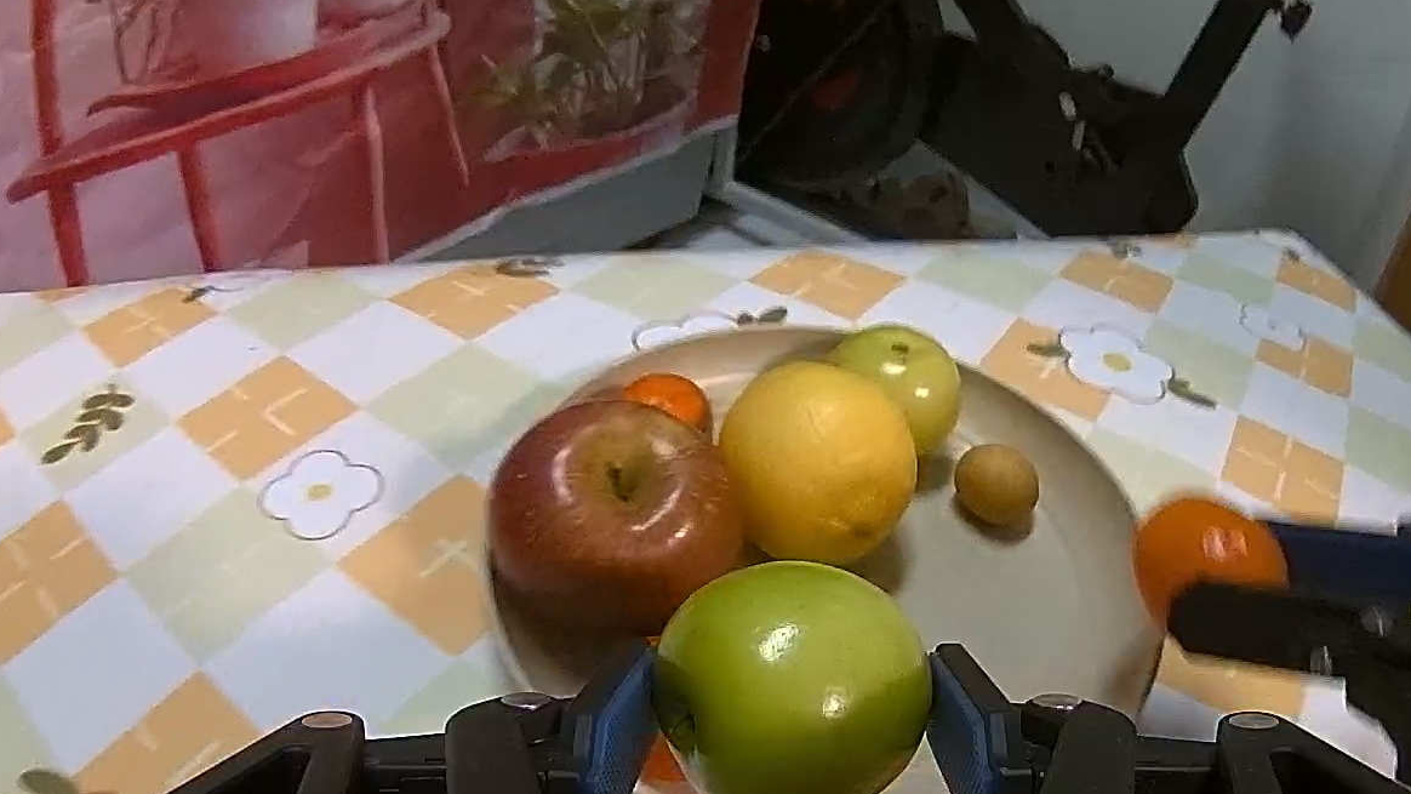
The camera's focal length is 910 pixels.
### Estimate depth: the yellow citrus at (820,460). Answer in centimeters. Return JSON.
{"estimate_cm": 23.9}

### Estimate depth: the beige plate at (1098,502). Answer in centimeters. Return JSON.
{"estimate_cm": 28.4}

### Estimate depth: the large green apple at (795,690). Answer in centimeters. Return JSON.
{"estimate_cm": 12.8}

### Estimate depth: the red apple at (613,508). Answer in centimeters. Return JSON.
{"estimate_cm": 21.3}

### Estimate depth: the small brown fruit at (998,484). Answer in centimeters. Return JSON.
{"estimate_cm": 28.4}

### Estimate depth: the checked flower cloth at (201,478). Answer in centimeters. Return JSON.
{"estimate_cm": 27.1}

